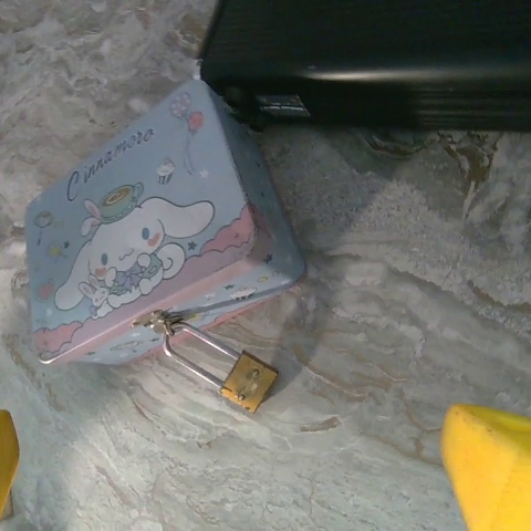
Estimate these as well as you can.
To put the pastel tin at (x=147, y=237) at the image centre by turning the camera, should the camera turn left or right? left
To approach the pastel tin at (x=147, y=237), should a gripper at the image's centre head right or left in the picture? left
